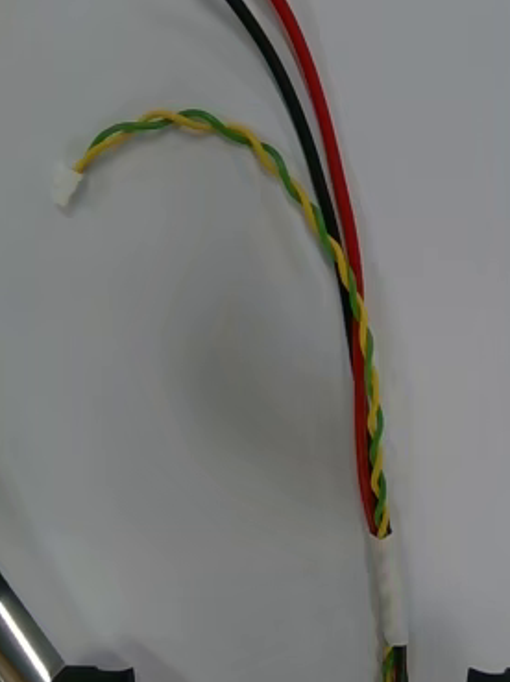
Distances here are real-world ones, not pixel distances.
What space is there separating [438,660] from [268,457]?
0.06 m

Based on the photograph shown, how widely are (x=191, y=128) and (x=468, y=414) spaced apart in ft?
0.22

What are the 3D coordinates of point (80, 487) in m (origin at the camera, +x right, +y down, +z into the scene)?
(-0.031, 0.026, 0.132)

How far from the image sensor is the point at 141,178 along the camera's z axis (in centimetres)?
11.5

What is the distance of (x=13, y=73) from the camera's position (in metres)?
0.11

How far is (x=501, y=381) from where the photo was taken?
12.5 centimetres

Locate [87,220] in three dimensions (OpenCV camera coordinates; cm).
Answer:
(-2.6, -1.9, 11.8)

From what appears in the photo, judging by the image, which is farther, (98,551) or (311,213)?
(98,551)

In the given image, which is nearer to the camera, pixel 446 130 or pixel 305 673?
pixel 446 130

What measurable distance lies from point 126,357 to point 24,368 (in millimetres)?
17

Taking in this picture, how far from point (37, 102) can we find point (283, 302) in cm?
4.9

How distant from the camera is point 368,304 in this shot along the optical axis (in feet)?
0.40

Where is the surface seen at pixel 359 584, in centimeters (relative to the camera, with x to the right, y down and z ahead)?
(2.0, 4.6, 13.8)

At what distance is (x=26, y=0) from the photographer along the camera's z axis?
0.11m

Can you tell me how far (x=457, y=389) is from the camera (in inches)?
4.94

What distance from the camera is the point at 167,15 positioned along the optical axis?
10.8 cm

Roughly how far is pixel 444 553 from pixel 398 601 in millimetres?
13

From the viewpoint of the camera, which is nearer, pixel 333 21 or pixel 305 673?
pixel 333 21

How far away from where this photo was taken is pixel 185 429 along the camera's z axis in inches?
5.06

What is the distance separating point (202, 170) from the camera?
0.12m

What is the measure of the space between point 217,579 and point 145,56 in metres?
0.09
